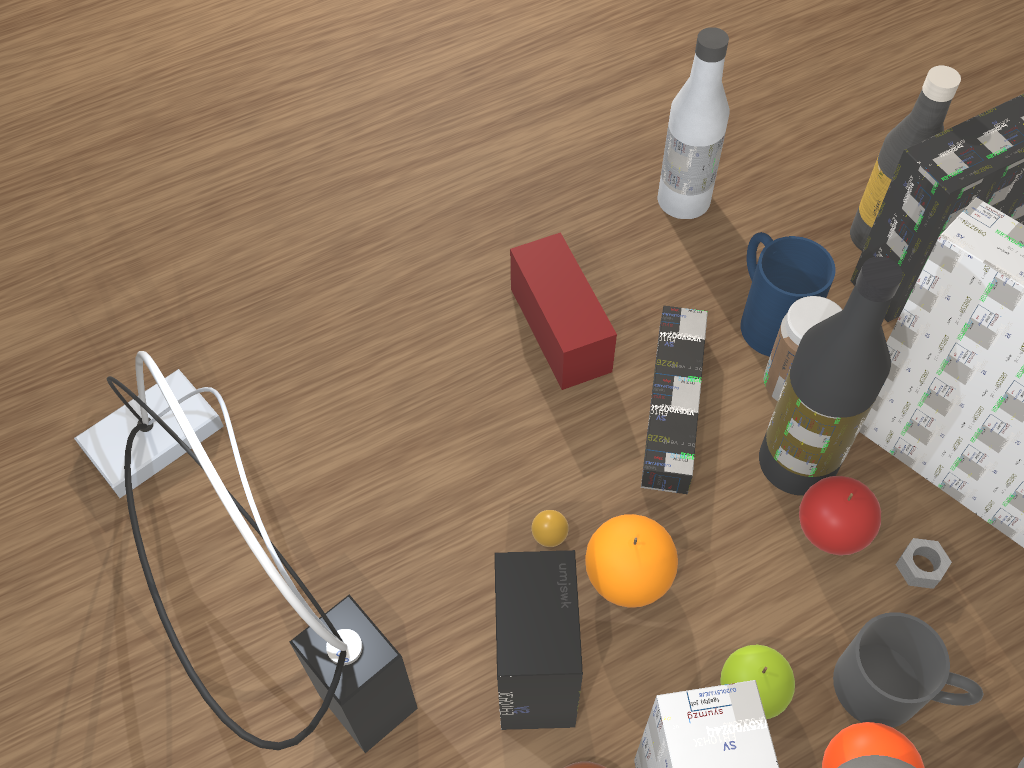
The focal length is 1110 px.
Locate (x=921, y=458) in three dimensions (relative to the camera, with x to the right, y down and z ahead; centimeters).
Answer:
(38.9, 7.1, 105.3)

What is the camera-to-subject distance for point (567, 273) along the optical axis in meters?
1.118

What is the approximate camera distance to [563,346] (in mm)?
1071

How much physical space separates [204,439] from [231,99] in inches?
18.67

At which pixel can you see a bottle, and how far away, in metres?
(696, 131), 1.127 metres

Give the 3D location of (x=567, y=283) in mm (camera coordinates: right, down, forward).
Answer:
(56, -101, 1111)

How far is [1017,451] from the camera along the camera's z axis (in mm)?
950

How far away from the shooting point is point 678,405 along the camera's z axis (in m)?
1.070

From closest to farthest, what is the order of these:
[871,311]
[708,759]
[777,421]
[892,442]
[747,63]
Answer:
[708,759], [871,311], [777,421], [892,442], [747,63]

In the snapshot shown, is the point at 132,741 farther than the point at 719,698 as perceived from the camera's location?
Yes

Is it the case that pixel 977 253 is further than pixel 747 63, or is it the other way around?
pixel 747 63

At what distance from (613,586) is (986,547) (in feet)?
1.189

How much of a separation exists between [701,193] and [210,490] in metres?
0.603

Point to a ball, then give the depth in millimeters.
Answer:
[550,528], 1011 millimeters

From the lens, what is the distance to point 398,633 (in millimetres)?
995

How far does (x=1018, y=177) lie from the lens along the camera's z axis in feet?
3.423

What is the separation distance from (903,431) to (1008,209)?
0.252m

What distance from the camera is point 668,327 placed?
3.666ft

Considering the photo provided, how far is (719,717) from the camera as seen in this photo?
0.762 m
